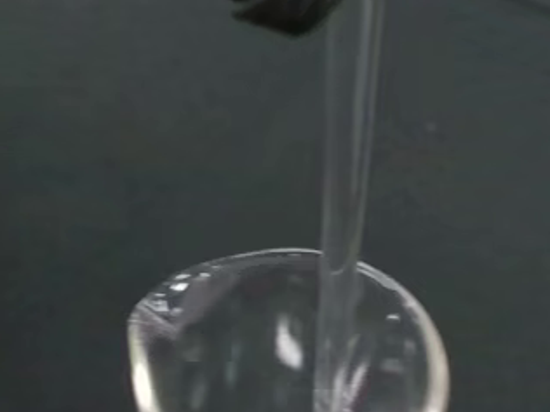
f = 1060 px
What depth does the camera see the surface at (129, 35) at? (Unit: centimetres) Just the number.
46.8
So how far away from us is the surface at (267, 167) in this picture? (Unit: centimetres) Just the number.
41.0
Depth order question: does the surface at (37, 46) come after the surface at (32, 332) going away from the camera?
yes
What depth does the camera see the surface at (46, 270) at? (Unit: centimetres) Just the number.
37.5
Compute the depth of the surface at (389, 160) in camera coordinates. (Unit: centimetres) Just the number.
41.2
